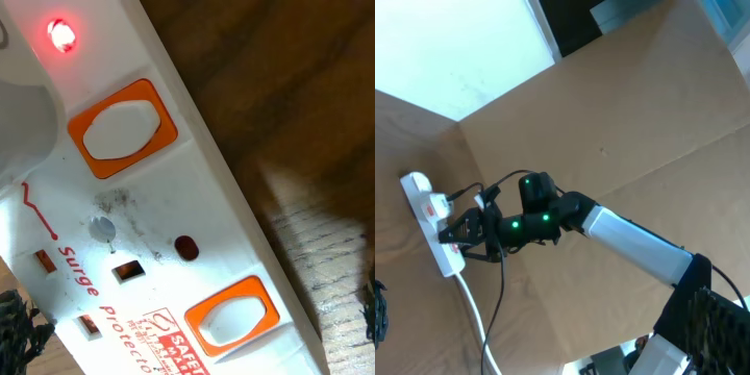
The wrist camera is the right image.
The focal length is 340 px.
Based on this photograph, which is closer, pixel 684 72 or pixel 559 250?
pixel 684 72

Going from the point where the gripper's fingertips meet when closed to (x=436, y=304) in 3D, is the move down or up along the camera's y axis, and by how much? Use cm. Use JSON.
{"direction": "down", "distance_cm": 16.5}

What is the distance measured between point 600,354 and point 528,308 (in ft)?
0.908

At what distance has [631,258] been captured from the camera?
536 millimetres

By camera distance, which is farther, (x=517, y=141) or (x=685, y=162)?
(x=517, y=141)

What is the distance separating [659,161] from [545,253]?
0.425 m

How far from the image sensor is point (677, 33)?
926mm

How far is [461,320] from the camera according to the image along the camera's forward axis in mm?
607

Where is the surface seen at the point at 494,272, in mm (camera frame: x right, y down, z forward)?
(-170, 210, 827)

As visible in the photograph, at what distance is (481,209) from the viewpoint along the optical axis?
0.650 m

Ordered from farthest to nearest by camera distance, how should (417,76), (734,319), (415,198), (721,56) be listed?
(721,56), (417,76), (415,198), (734,319)

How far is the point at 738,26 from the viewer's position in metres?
2.300

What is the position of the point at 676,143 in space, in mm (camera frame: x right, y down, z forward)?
(307, -120, 940)

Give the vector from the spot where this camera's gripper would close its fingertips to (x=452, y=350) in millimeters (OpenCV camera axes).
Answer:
(-174, 236, 449)

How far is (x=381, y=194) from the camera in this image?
0.550 metres

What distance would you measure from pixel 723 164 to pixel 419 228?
0.769 metres

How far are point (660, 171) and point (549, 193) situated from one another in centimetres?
44.0

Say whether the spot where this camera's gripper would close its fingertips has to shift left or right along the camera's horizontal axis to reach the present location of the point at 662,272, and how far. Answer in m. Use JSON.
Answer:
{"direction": "right", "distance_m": 0.153}

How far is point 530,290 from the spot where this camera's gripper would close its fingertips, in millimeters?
944

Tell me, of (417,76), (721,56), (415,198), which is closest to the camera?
(415,198)

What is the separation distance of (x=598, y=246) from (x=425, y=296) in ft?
1.833

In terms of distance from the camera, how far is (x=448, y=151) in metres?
0.896

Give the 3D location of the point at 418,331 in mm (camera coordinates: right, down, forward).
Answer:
(-215, 215, 487)

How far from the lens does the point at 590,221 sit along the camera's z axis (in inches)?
22.64

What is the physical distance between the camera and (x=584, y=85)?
977 millimetres

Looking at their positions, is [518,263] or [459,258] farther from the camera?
[518,263]

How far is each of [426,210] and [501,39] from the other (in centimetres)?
42.1
